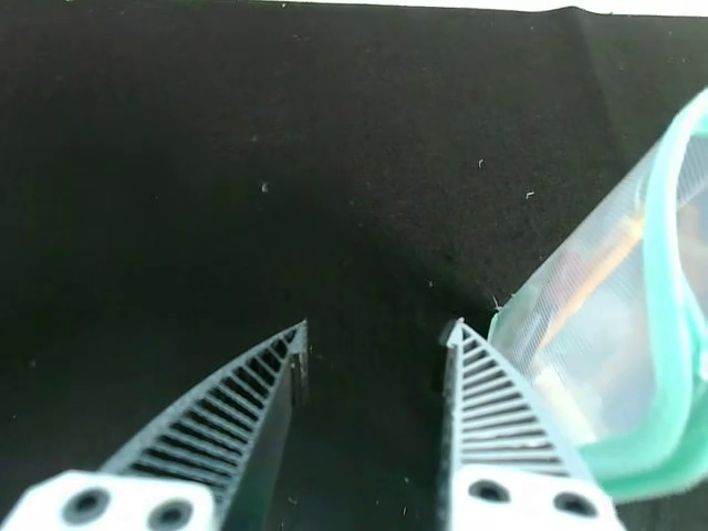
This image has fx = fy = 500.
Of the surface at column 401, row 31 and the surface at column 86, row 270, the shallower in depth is the surface at column 86, row 270.
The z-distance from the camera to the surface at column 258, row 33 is 0.40 m.
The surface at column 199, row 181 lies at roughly 0.35 m from the camera.
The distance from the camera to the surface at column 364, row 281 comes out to 0.34 m.
